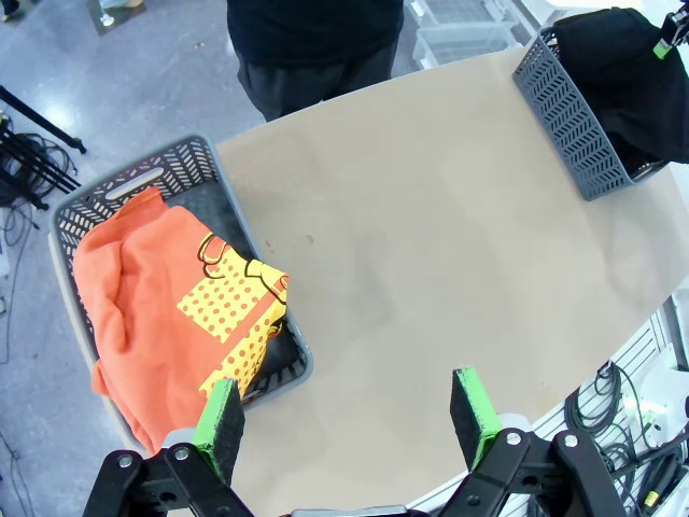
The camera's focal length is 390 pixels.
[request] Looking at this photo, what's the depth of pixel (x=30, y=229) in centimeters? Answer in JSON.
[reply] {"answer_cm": 128.3}
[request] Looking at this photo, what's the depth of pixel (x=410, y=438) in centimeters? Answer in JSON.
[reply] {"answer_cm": 50.1}
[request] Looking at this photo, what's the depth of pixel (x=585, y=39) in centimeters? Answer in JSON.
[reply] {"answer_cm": 48.3}
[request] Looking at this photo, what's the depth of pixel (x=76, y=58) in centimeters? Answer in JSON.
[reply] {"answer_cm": 144.4}
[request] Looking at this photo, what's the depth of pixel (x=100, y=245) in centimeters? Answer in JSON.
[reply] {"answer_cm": 38.4}
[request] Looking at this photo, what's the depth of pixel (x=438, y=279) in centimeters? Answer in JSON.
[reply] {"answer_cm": 54.4}
